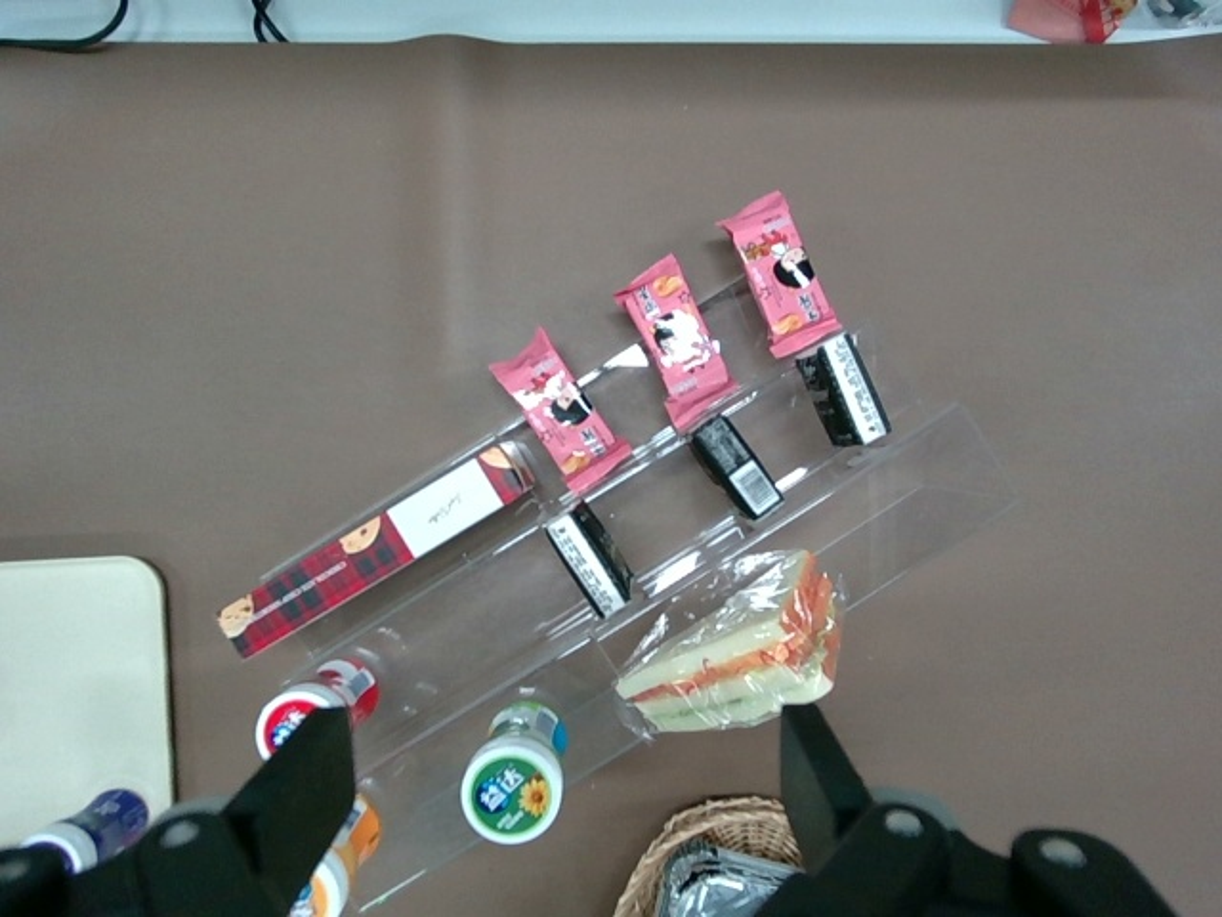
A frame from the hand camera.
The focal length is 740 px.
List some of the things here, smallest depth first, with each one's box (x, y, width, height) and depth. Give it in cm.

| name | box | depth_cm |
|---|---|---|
| wrapped sandwich | [617, 550, 223, 182] | 39.0 |
| white bottle | [460, 699, 107, 145] | 40.0 |
| small black box | [689, 416, 94, 104] | 49.4 |
| small black box | [796, 332, 96, 115] | 49.6 |
| small black box | [546, 502, 88, 115] | 50.0 |
| red plaid cookie box | [218, 443, 315, 214] | 53.5 |
| silver foil packet | [655, 841, 141, 76] | 54.9 |
| pink snack packet | [489, 327, 143, 166] | 57.0 |
| pink snack packet | [615, 254, 122, 180] | 57.1 |
| pink snack packet | [718, 191, 124, 168] | 57.2 |
| wicker basket | [615, 797, 185, 120] | 58.1 |
| clear acrylic display stand | [286, 281, 728, 628] | 62.8 |
| white plastic board | [0, 558, 174, 288] | 62.9 |

